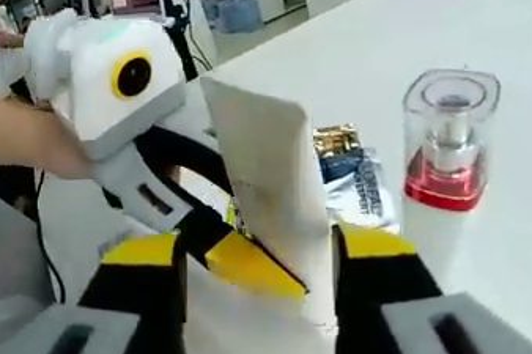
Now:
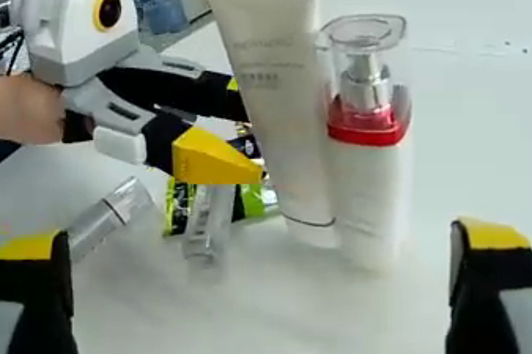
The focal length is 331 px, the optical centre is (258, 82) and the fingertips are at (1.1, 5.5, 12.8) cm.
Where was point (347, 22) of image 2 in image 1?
[438, 78]
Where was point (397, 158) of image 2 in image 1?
[470, 223]
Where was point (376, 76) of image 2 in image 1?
[463, 141]
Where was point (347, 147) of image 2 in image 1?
[423, 207]
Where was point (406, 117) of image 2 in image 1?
[484, 182]
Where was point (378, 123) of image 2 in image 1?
[456, 188]
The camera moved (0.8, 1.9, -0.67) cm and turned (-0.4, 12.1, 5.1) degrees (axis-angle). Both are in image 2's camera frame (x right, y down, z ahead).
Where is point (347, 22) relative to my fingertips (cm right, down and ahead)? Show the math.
Same point in image 1: (438, 78)
Lens distortion: large, but it mostly cancels out here
Corrected for the turn = (438, 78) rotated by (0.4, -12.1, -5.1) degrees = (355, 64)
Shift in y = 64 − 22 = 42 px
Pixels from centre = 64 − 82 = -18 px
Depth = (focal length × move down − pixels from centre × move ahead) / shift = (331 × 1.9 − (-18) × (-0.67)) / 42 = (628.9 − 12.06) / 42 = 616.84 / 42 = 14.7 cm
Right of the camera ≈ 4.1 cm
Down from the camera ≈ -2.8 cm
From the fingertips = (right, down, depth) − fingertips = (4.1, -2.8, 14.7) − (1.1, 5.5, 12.8) = (3.0, -8.3, 1.9) cm
Between the fingers? no
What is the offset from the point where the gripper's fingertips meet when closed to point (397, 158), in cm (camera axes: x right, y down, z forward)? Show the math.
Same point in image 1: (470, 223)
Lens distortion: too large to triangulate
Estimated depth ≈ 13.9 cm
Right of the camera ≈ 6.3 cm
Down from the camera ≈ 3.5 cm
From the fingertips = (right, down, depth) − fingertips = (6.3, 3.5, 13.9) − (1.1, 5.5, 12.8) = (5.2, -2.0, 1.1) cm
Between the fingers? no
